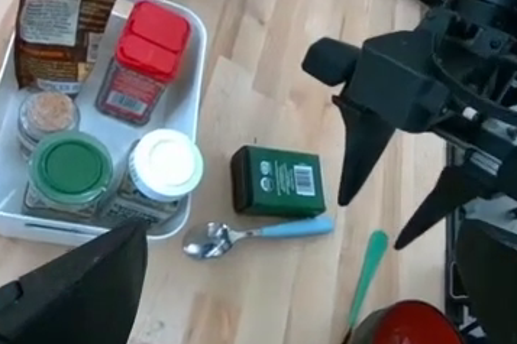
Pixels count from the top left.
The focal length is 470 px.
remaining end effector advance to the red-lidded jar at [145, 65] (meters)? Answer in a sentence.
The approach-axis offset between the TCP and the red-lidded jar at [145, 65] is 0.243 meters.
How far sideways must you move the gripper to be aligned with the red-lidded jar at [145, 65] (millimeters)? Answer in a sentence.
For the fingers to line up with the red-lidded jar at [145, 65], the hand should shift 94 millimeters left.
